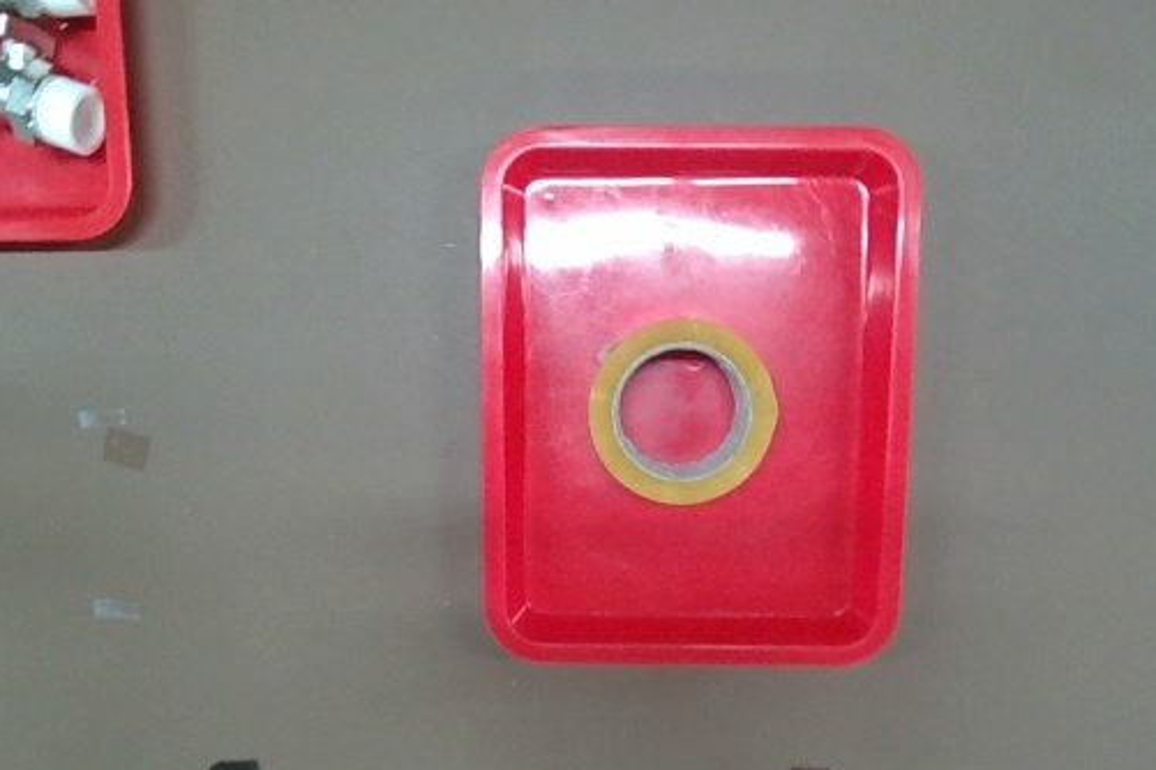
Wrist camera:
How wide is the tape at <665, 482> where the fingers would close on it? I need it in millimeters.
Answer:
112 mm.
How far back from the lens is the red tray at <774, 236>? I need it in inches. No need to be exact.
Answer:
22 in.
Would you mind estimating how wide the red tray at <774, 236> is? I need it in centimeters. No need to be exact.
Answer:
26 cm.
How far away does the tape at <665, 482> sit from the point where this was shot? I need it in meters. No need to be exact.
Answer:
0.54 m.
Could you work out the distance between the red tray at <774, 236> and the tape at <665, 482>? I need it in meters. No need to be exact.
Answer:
0.17 m.
